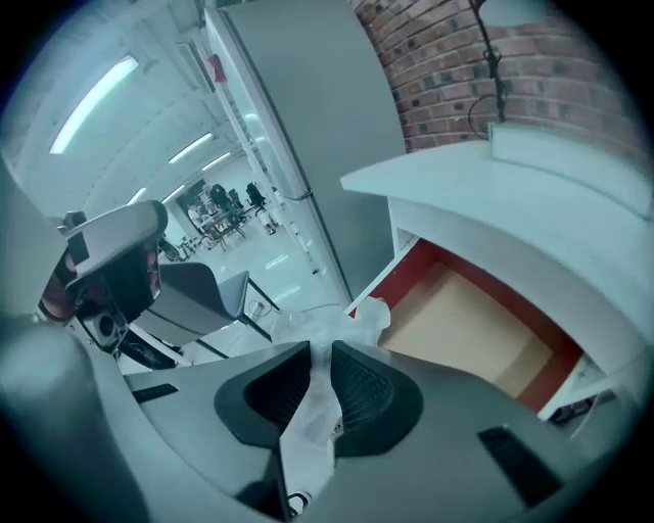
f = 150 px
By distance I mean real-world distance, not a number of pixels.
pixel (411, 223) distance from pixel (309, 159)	42.2 cm.
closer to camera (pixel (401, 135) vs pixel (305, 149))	Pixel (305, 149).
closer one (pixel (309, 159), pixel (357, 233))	Pixel (309, 159).
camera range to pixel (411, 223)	19.7 cm.
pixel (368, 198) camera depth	61.0 cm.
